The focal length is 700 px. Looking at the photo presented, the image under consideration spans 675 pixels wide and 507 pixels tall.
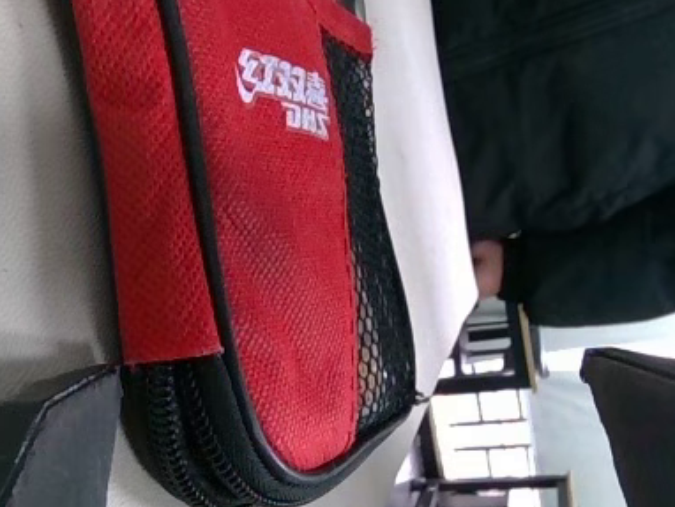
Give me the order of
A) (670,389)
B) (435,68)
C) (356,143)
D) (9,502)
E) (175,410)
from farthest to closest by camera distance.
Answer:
(435,68)
(356,143)
(175,410)
(670,389)
(9,502)

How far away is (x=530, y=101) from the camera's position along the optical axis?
718mm

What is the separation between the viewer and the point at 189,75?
11.4 cm

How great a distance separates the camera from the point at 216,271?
4.46 inches

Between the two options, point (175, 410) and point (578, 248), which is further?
point (578, 248)

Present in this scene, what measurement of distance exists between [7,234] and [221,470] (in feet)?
0.17

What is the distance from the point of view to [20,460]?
65 mm

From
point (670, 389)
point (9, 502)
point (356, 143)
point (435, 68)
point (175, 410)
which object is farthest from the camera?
point (435, 68)

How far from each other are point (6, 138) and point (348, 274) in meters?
0.10

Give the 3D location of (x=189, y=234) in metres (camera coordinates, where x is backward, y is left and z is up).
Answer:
(-0.111, 0.024, 0.003)

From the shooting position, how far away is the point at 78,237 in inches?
4.28

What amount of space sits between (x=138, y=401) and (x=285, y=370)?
0.03m

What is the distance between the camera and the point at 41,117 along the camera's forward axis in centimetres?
10.5

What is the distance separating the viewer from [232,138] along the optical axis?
12.4cm

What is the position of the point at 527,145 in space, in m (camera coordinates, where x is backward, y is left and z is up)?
(-0.737, -0.192, 0.108)

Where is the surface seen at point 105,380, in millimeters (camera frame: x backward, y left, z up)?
(-96, 33, -18)

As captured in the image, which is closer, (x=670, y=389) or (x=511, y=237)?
(x=670, y=389)

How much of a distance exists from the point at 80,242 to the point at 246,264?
0.096 feet

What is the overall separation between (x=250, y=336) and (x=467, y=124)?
2.146 feet

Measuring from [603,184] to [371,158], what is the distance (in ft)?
1.86

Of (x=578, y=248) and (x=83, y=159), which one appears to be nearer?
(x=83, y=159)

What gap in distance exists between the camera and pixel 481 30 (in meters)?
0.70

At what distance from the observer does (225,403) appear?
113 mm
